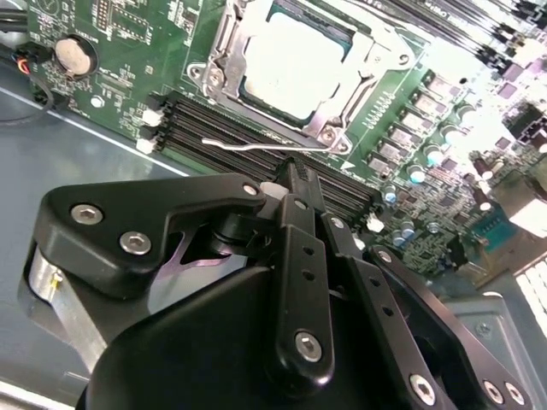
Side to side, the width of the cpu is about 5 cm.
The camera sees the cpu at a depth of 17 cm.
